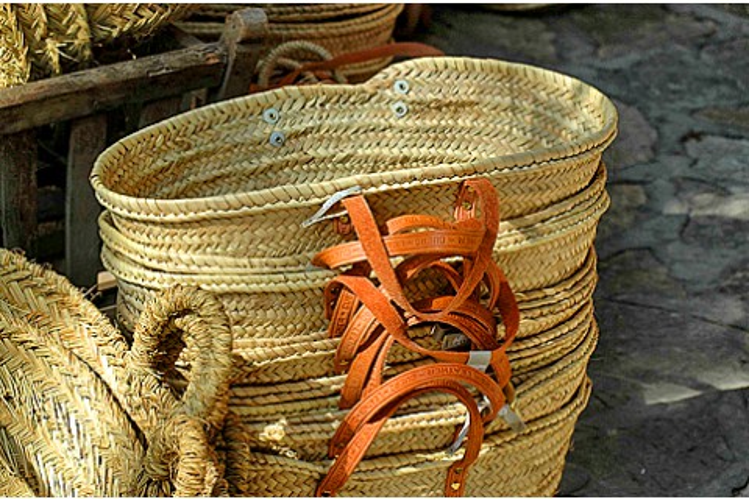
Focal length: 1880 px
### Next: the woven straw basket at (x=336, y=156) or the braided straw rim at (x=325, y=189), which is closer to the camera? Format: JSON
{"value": "braided straw rim"}

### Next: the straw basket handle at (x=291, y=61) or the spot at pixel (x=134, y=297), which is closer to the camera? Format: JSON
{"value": "spot at pixel (x=134, y=297)"}

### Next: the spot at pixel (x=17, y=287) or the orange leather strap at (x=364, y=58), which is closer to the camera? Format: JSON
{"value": "spot at pixel (x=17, y=287)"}

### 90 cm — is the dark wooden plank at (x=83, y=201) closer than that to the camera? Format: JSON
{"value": false}

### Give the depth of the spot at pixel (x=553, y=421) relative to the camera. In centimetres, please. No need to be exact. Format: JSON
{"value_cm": 183}

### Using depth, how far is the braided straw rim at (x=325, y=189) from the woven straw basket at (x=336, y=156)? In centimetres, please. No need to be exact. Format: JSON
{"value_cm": 28}

